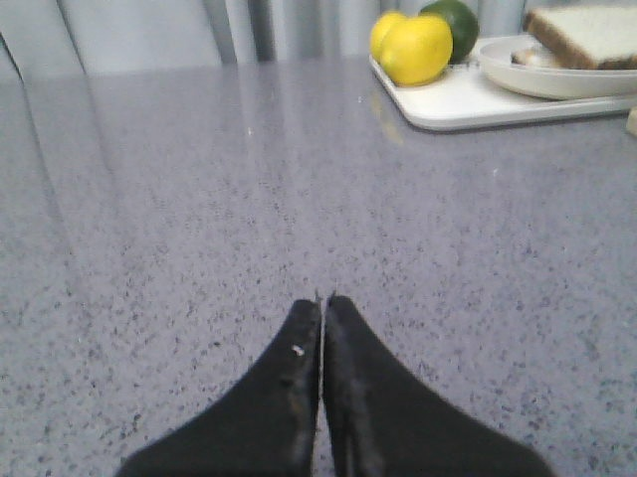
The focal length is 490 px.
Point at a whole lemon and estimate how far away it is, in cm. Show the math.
Location: (416, 49)
Endpoints: (381, 50), (451, 50)
Size in the image = 451 - 381 = 70 px
Actual size ~ 7.3 cm
Depth = focal length * actual size / size in the image = 490 * 7.3 / 70 = 51.1 cm
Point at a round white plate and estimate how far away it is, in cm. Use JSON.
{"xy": [555, 83], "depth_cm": 40.8}
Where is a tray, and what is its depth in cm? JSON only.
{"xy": [463, 99], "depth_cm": 46.7}
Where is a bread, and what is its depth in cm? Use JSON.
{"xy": [589, 37], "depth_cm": 41.9}
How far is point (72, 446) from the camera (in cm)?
17.2
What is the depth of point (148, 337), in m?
0.216
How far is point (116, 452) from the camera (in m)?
0.168
